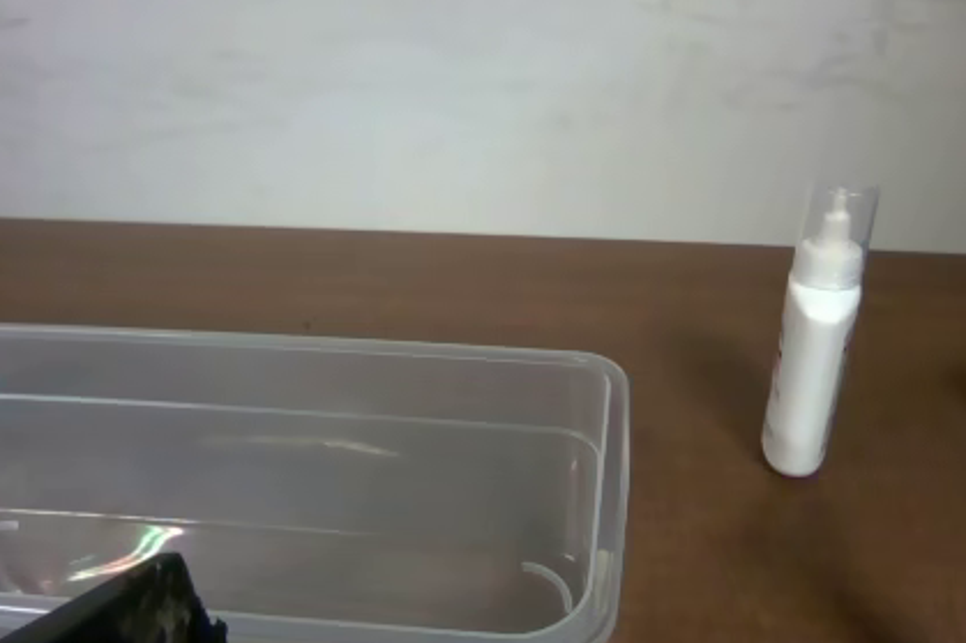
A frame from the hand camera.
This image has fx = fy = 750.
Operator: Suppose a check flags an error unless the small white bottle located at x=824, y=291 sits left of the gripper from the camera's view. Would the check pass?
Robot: no
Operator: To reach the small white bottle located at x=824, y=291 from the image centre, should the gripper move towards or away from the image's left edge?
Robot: away from
